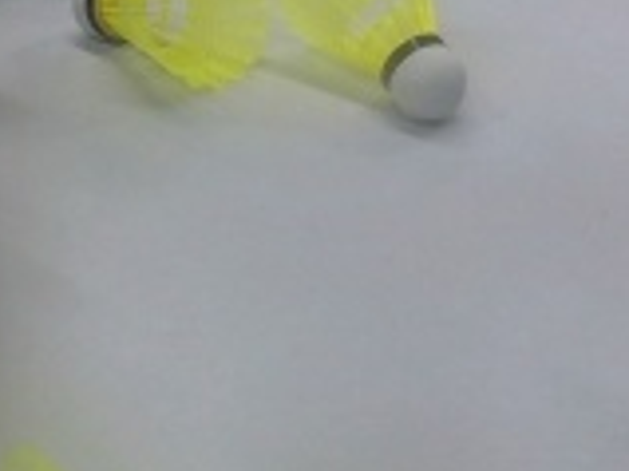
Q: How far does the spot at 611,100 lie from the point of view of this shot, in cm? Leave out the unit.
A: 31.9
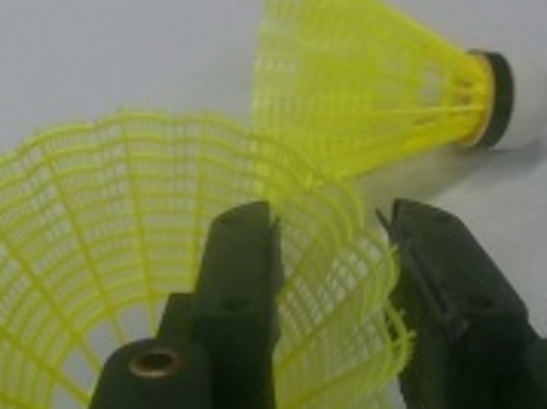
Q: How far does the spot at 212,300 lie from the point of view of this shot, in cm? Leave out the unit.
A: 8.0
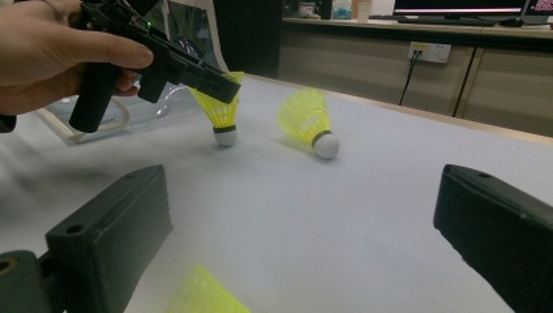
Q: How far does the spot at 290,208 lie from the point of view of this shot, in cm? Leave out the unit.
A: 23.1
